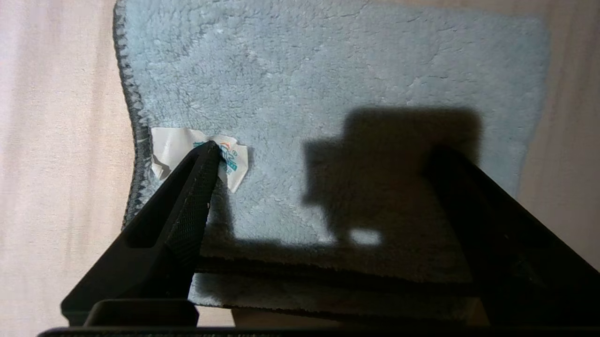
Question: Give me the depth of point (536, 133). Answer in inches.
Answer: 5.2 inches

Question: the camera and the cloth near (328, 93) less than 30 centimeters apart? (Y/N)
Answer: Y

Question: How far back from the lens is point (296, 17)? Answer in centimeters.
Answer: 11.3 centimeters

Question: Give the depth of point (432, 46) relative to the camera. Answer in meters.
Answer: 0.114 meters

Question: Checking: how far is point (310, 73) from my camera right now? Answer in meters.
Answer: 0.114 meters

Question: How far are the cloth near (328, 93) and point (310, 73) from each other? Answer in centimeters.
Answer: 1.0 centimeters

